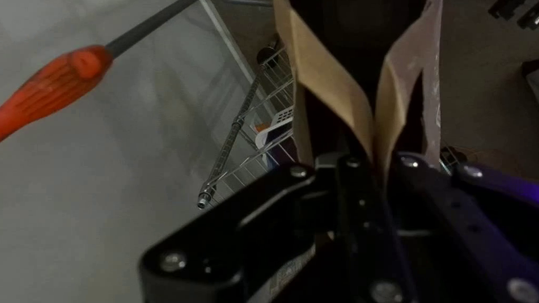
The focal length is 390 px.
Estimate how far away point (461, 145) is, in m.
1.76
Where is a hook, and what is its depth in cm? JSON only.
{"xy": [52, 92], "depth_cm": 21.6}
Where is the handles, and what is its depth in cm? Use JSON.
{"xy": [375, 128], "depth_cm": 14.0}
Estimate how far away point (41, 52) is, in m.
0.74
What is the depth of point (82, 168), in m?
0.71
